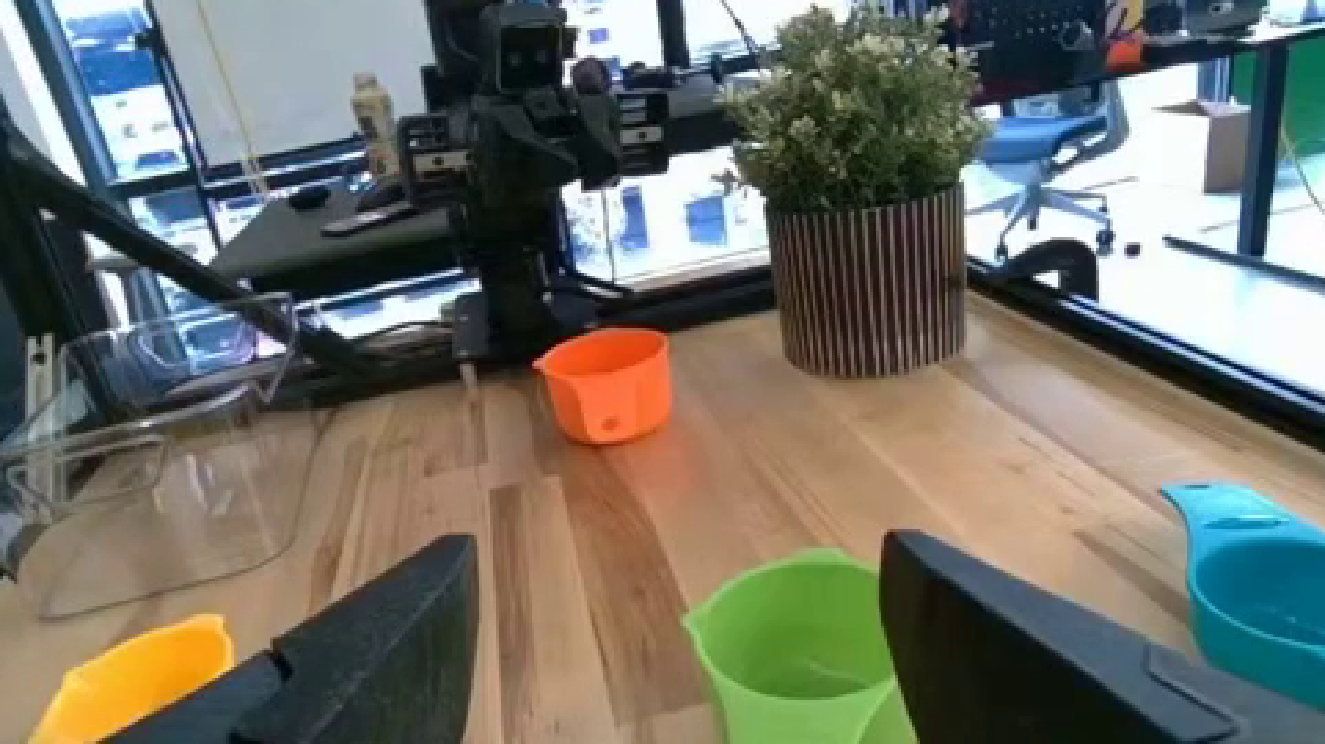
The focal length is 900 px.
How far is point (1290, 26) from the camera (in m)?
2.125
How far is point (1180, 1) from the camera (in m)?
2.146
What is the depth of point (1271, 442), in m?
0.448
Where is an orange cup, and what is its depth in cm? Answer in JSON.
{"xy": [618, 414], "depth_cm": 57.9}
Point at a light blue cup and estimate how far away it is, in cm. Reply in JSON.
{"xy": [1309, 615], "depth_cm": 31.2}
